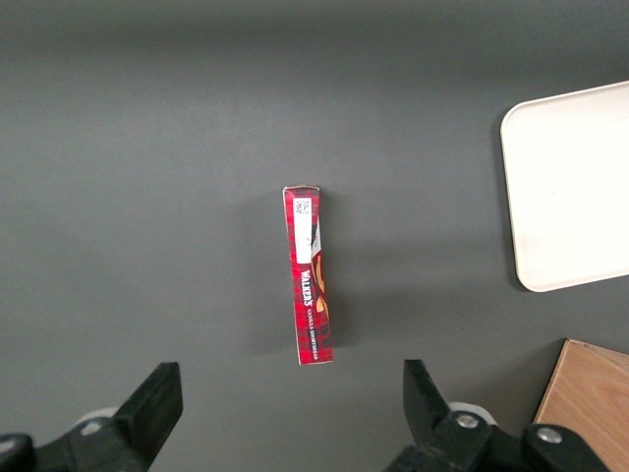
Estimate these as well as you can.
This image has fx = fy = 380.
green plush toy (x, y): not found
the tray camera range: 528 mm
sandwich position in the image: no sandwich visible
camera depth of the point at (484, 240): 541 mm
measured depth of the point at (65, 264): 534 mm
